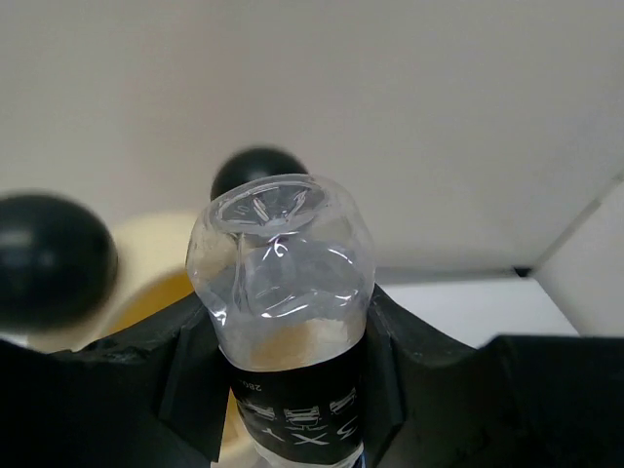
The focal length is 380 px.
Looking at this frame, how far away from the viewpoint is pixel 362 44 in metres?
0.443

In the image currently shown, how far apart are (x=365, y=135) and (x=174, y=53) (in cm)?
26.0

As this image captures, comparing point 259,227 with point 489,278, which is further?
point 489,278

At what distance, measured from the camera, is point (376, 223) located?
66.7 centimetres

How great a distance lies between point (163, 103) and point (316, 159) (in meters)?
0.211

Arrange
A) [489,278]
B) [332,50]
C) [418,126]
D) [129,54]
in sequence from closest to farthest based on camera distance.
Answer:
[129,54] < [332,50] < [418,126] < [489,278]

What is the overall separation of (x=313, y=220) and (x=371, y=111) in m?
0.441

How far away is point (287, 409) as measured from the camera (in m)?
0.101

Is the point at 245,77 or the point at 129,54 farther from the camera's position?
the point at 245,77

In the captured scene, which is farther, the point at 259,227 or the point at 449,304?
the point at 449,304

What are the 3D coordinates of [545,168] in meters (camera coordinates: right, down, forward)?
(0.405, -0.121, 0.658)

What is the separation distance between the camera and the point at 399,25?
1.432 ft

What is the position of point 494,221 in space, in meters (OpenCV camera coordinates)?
(0.352, -0.031, 0.735)

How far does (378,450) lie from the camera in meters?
0.089

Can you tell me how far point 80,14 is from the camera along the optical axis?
14.41 inches

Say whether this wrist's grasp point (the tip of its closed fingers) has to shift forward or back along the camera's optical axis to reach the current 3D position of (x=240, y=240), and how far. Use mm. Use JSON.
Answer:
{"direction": "back", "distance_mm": 48}

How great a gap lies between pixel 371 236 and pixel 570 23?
0.405 metres

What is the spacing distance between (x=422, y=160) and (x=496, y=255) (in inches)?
14.28

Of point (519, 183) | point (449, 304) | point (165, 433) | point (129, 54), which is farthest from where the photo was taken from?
point (449, 304)

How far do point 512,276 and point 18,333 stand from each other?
0.905 meters

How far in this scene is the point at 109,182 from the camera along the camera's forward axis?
19.65 inches

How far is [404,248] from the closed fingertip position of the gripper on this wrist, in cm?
61.1

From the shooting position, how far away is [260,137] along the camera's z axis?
501 mm

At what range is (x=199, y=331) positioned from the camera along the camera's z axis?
93mm

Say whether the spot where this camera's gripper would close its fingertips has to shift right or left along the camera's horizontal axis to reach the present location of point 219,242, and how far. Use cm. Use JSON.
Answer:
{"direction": "left", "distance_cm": 1.9}

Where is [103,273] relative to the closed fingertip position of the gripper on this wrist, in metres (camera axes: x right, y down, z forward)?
(-0.106, 0.003, 0.055)

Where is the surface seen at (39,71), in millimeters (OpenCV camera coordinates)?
(-282, -172, 392)
